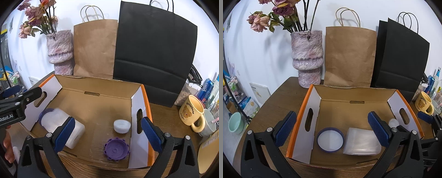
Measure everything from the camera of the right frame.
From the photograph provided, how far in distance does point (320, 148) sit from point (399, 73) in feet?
1.16

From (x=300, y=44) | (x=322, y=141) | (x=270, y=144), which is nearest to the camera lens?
(x=270, y=144)

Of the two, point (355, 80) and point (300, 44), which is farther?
point (355, 80)

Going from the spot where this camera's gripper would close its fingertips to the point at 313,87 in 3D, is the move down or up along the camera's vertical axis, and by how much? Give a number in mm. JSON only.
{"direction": "up", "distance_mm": 33}

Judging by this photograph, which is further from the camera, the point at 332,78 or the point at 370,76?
the point at 332,78

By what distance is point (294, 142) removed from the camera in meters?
0.11

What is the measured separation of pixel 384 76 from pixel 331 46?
9.16 inches

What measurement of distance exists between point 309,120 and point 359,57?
0.872 feet

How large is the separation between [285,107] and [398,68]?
0.43 meters

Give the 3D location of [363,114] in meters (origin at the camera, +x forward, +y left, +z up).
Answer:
(0.251, -0.103, -0.091)

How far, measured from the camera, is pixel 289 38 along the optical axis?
34.6 centimetres

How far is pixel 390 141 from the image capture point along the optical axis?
48 millimetres

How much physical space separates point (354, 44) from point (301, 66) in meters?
0.21

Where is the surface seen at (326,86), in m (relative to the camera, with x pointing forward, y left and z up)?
(0.266, 0.017, 0.002)

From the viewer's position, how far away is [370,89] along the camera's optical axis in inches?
10.34

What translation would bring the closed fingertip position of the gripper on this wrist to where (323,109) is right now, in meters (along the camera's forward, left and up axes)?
(0.137, 0.028, -0.037)

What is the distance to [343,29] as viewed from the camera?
257 millimetres

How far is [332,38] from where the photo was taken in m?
0.29

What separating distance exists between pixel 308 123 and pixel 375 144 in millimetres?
161

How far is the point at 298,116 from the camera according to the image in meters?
0.16

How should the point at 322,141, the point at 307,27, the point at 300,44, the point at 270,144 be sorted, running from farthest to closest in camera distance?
the point at 307,27 → the point at 300,44 → the point at 322,141 → the point at 270,144

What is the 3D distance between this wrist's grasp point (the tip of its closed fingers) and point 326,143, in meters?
0.11

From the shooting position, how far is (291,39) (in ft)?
0.80

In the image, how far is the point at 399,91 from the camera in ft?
0.90

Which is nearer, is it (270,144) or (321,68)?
(270,144)

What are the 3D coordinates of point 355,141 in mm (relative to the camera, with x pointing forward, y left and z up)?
(142, -48, -113)

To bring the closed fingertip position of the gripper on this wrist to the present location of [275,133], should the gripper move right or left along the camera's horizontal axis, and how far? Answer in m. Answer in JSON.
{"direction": "left", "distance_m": 0.051}
